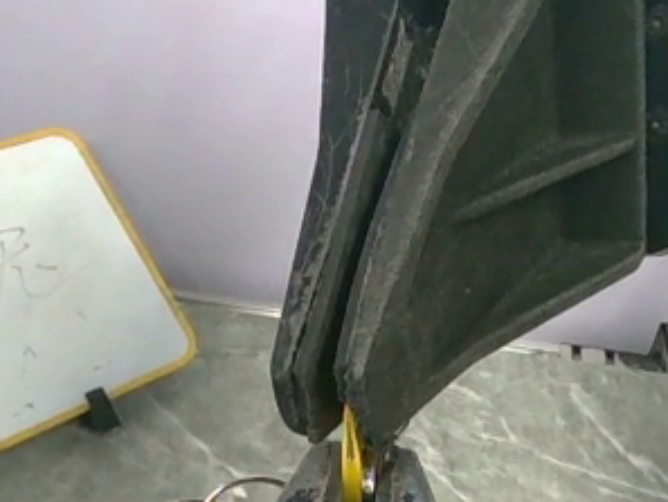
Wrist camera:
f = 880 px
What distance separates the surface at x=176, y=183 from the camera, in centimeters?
about 78.0 centimeters
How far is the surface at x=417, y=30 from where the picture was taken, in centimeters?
about 14.8 centimeters
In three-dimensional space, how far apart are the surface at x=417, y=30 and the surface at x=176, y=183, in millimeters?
about 649 millimeters
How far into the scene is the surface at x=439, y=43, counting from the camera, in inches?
about 5.3 inches
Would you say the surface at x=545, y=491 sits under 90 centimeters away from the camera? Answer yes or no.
yes
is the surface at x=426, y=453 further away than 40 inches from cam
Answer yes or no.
no
